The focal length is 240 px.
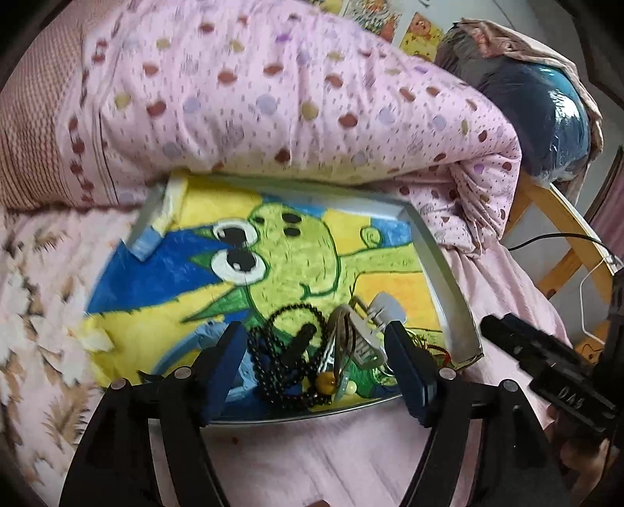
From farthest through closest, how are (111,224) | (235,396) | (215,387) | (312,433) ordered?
(111,224) > (312,433) > (235,396) > (215,387)

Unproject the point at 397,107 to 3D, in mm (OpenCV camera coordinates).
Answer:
(88, -161, 199)

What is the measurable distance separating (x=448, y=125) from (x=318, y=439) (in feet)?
1.096

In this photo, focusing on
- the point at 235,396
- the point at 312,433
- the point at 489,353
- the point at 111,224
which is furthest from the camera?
the point at 489,353

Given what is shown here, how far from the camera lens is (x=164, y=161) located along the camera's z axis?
0.187 metres

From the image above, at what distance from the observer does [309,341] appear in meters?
0.197

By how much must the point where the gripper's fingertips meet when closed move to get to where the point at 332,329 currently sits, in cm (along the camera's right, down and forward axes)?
(1.6, 2.3, 7.1)

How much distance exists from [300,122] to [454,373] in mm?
220

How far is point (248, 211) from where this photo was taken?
0.271m

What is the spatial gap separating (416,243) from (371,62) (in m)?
0.249

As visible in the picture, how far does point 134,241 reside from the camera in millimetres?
175

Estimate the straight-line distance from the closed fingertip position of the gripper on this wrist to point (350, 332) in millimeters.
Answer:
61

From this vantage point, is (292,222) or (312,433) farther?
(292,222)

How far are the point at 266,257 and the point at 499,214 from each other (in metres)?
0.384

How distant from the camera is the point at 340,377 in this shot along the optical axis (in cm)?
16.3

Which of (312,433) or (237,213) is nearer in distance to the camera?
(312,433)

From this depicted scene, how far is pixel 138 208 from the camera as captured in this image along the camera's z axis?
9.03 inches

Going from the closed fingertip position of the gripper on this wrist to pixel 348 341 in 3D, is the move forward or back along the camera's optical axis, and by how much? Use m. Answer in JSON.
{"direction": "forward", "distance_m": 0.053}

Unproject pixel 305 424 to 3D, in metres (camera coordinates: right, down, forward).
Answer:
(-0.006, 0.121, 0.150)

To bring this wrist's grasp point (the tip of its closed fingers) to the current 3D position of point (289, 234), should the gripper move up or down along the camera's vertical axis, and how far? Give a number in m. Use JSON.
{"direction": "up", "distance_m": 0.067}

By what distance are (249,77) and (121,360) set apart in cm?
25.9

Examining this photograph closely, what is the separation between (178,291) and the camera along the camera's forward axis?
18.9 cm

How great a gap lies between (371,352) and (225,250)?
0.170 m

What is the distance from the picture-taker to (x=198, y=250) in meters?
0.221

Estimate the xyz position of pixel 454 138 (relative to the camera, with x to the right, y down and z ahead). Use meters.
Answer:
(0.170, -0.150, 0.224)

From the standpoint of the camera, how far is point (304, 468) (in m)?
0.125

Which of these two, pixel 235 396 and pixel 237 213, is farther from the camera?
pixel 237 213
